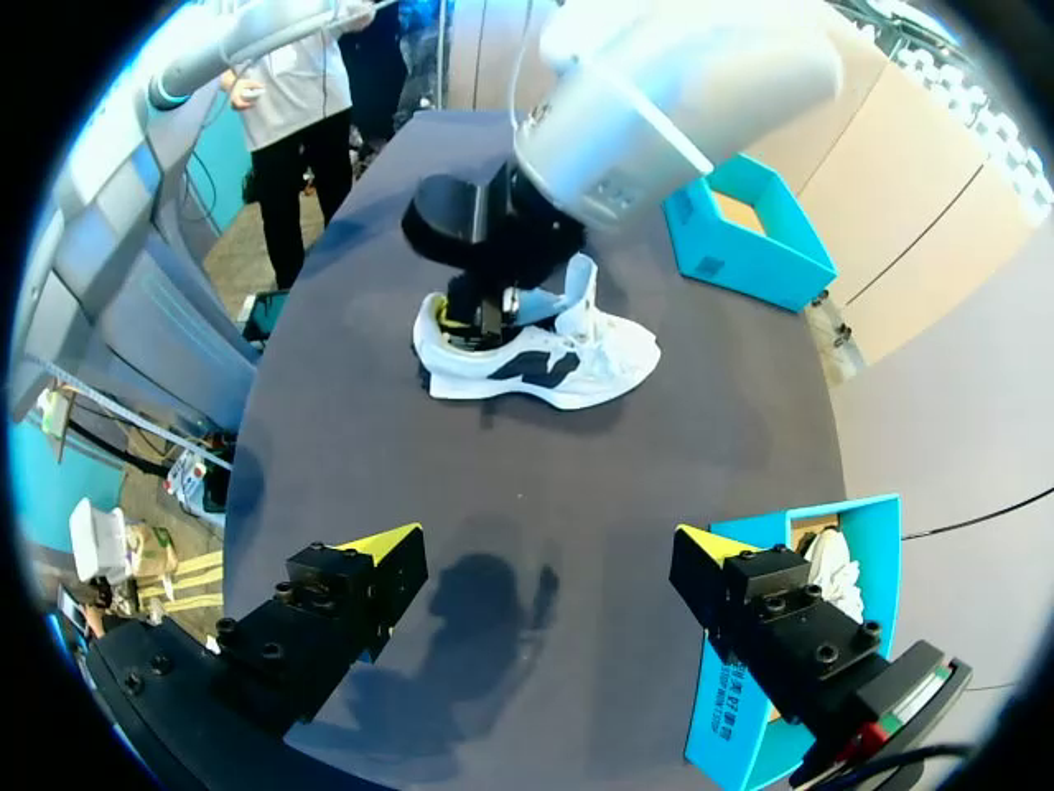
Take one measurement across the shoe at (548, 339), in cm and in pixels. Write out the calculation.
True size ≈ 24.7 cm
Edges: (425, 373), (626, 319)
Size in the image = √((626 - 425)² + (373 - 319)²) = 208 px
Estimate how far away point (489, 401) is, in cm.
41.1
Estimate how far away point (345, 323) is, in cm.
41.6
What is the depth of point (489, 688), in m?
0.290
